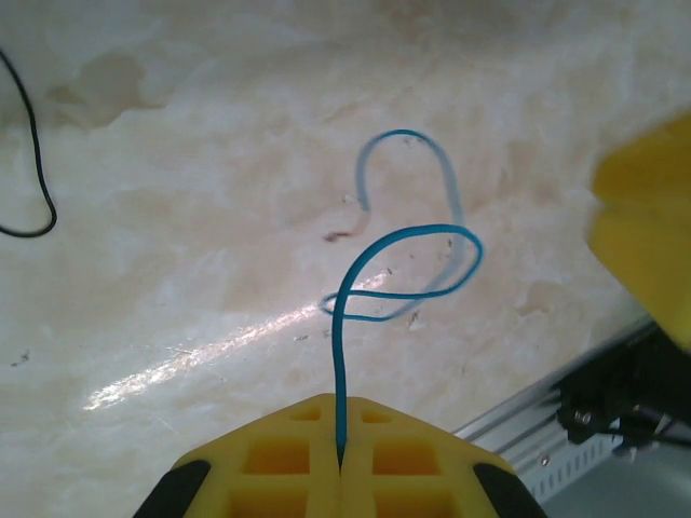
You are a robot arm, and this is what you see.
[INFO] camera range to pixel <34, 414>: 20.1 centimeters
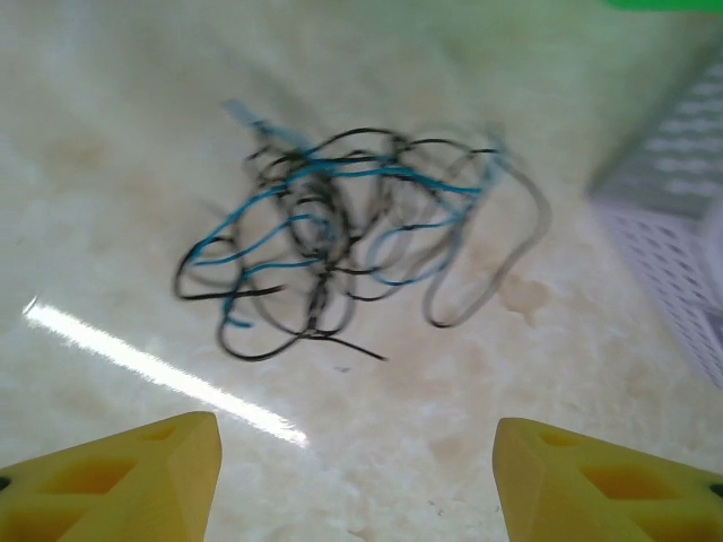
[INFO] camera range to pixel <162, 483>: 6.9 centimeters
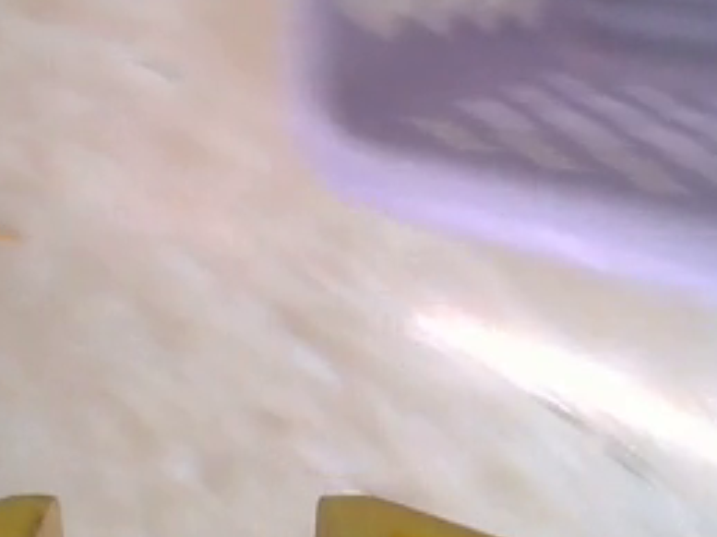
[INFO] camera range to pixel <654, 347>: 23.4 centimeters
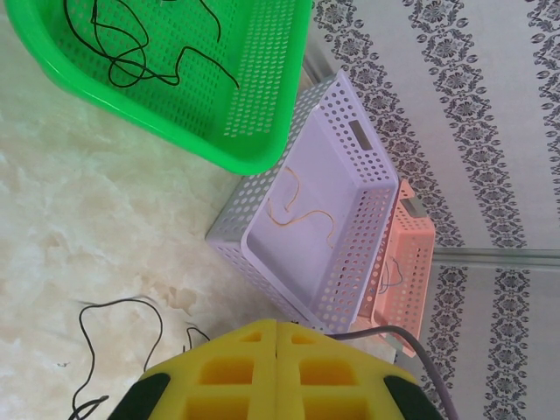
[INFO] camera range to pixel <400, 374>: 6.5 centimeters
